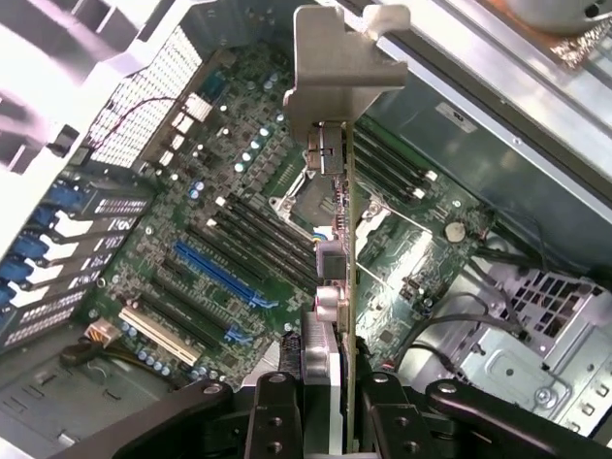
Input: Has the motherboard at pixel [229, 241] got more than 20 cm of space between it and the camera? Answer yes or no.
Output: yes
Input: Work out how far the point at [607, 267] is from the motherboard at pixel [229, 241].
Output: 32.8 cm
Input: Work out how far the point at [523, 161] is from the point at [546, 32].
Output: 24.7 cm
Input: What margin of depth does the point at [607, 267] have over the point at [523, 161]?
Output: 8.1 cm
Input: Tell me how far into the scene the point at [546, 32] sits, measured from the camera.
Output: 38.5 cm
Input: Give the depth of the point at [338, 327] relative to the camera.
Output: 12.9 cm
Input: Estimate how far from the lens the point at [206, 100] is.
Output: 35.7 cm
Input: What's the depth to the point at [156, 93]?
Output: 29.0 cm
